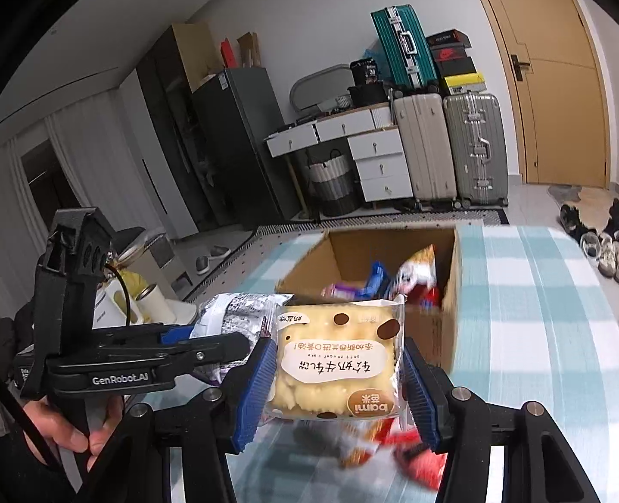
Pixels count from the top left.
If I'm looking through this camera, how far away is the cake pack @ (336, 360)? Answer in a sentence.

That's 10.2 cm.

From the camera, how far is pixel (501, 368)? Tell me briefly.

Depth: 23.0 cm.

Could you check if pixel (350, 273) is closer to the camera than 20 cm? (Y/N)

N.

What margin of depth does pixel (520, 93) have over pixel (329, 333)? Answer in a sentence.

Pixel (520, 93) is 139.0 cm farther back.

